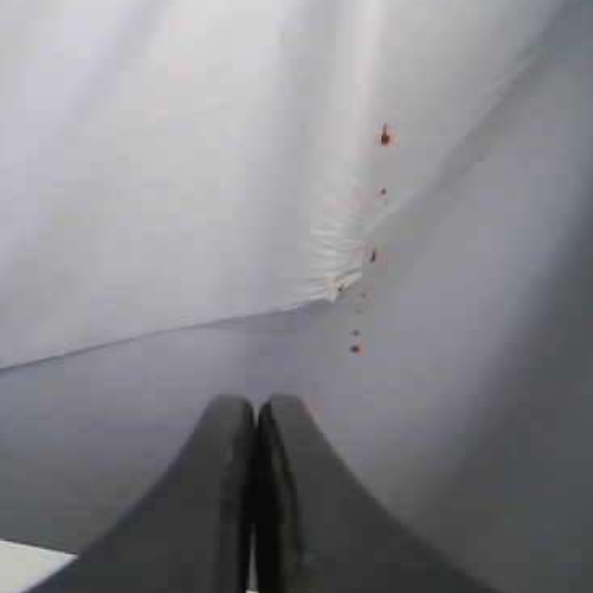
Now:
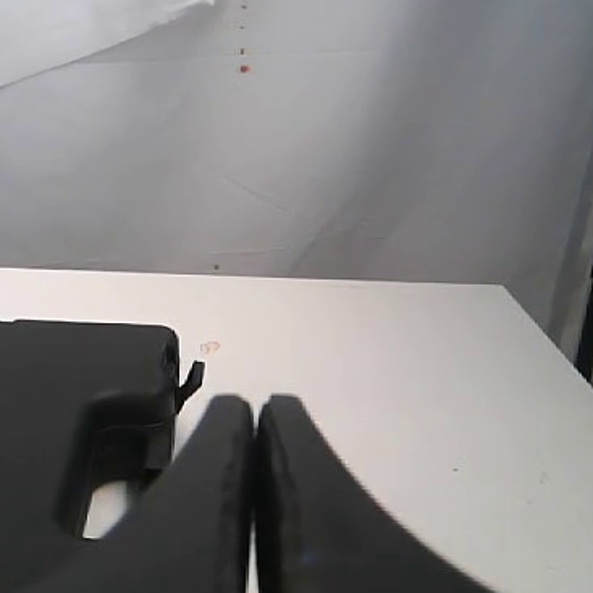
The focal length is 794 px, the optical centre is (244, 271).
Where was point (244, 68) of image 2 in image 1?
[356, 348]
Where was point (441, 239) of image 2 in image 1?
[542, 544]
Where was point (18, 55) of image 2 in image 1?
[146, 316]
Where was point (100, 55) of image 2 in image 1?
[222, 324]
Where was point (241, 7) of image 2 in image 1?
[360, 295]
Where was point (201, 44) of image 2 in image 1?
[317, 325]
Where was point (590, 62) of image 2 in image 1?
out of view
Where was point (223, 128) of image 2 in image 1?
[329, 403]
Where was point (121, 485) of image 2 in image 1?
out of view
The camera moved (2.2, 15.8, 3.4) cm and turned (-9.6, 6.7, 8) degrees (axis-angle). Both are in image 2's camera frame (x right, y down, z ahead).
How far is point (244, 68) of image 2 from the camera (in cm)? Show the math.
In image 1: (356, 348)
Lens distortion: small
Corrected for the turn = (356, 348) rotated by (9.6, -6.7, -8) degrees = (263, 205)
Shift in y = 205 - 68 = 137 px
Pixels from centre = 205 - 271 = -66 px
Depth = (focal length × move down - pixels from centre × move ahead) / shift = (794 × 15.8 - (-66) × 3.4) / 137 = (12545.2 - (-224.4)) / 137 = 12769.6 / 137 = 93.2 cm
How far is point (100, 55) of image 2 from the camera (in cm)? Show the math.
In image 1: (222, 324)
Lens distortion: small
Corrected for the turn = (222, 324) rotated by (9.6, -6.7, -8) degrees = (127, 200)
Shift in y = 200 - 55 = 145 px
Pixels from centre = 200 - 271 = -71 px
Depth = (focal length × move down - pixels from centre × move ahead) / shift = (794 × 15.8 - (-71) × 3.4) / 145 = (12545.2 - (-241.4)) / 145 = 12786.6 / 145 = 88.2 cm
